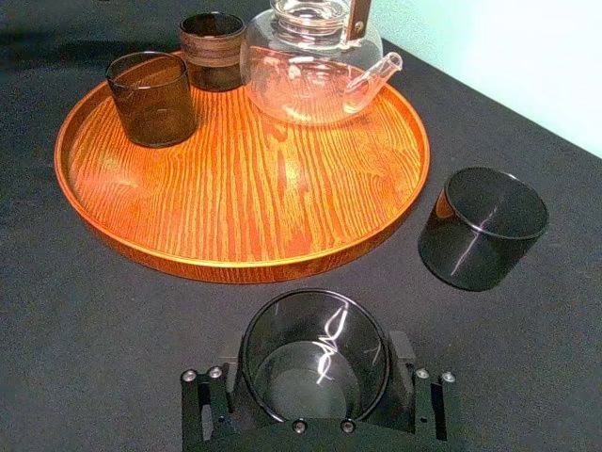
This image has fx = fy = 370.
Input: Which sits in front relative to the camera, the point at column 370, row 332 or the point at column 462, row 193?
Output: point at column 370, row 332
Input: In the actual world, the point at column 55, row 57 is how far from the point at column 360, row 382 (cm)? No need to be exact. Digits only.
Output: 51
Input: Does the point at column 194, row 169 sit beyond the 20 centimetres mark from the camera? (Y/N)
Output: Y
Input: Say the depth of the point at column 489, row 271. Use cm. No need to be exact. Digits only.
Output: 24
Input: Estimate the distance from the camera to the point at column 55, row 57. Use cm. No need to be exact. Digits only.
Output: 44
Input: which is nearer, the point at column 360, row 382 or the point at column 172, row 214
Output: point at column 360, row 382
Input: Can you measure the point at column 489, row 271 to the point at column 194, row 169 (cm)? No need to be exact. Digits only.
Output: 24
